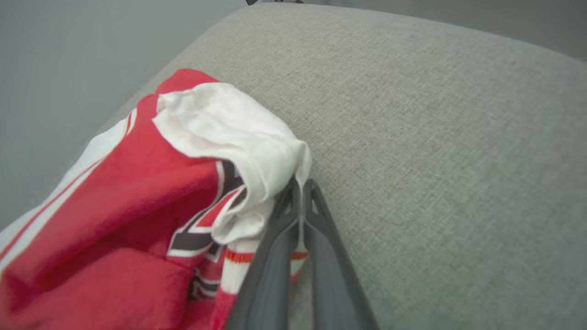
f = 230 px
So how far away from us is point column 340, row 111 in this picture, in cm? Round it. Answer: 17 centimeters.
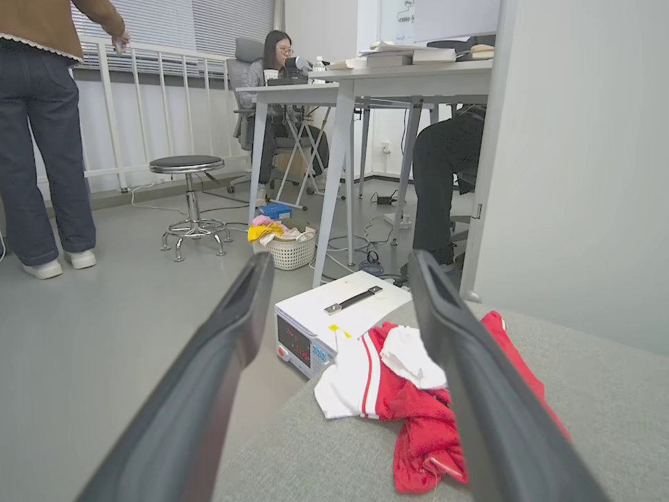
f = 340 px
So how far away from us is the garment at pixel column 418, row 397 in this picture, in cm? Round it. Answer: 30 centimeters.
